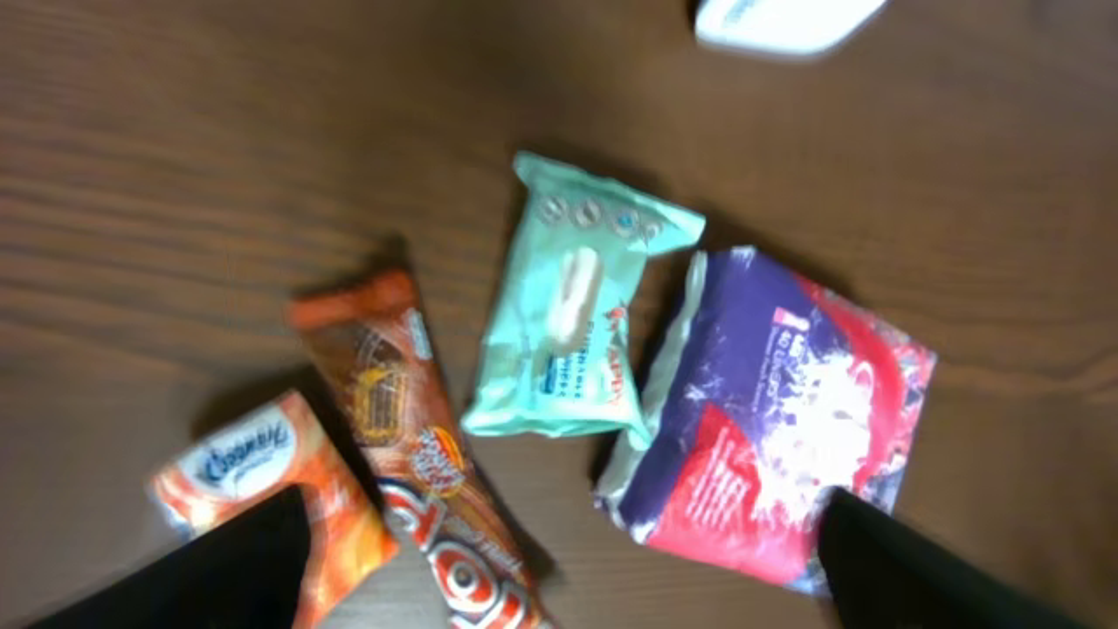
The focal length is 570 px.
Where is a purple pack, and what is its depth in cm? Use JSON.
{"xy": [781, 395], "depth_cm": 23.3}
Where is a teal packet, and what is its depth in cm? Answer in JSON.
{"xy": [556, 390], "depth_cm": 22.7}
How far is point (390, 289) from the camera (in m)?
0.22
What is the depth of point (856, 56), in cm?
32.6
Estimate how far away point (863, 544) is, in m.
0.08
